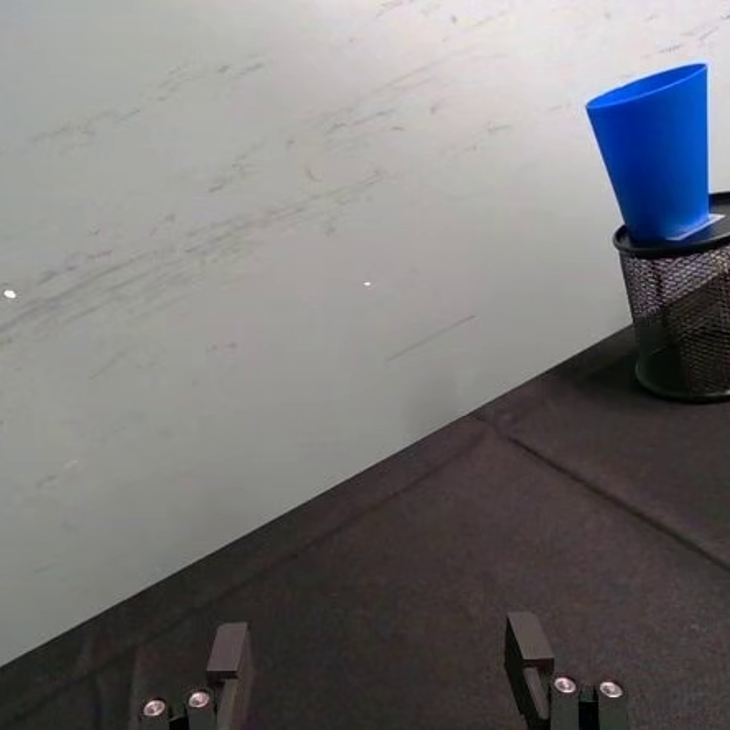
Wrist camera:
What's the overall length of the blue cup @ (651, 122)? Answer in a sentence. -> Taking its longest dimension, the blue cup @ (651, 122) measures about 3.7 in.
